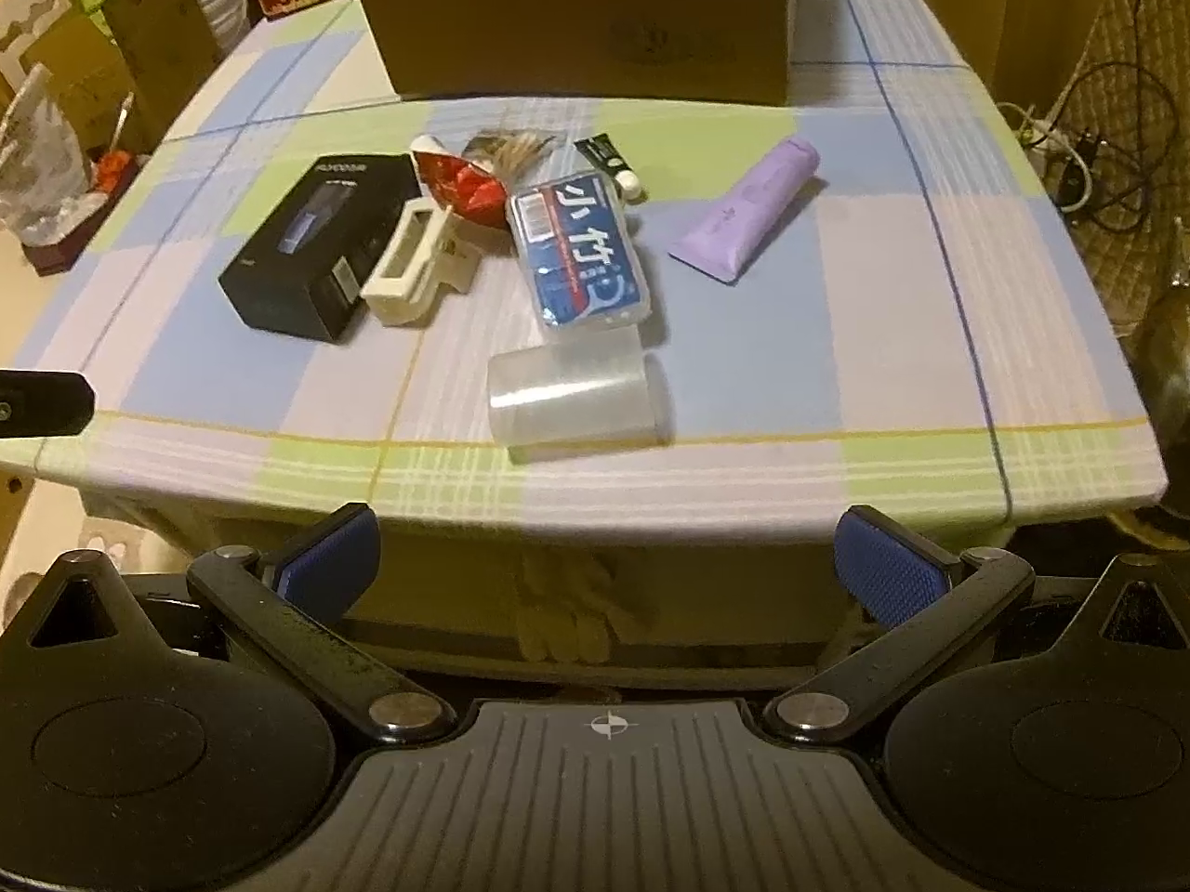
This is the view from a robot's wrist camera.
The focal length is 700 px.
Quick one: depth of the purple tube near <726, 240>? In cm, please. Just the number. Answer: 37.7
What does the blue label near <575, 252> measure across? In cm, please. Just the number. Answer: 5.0
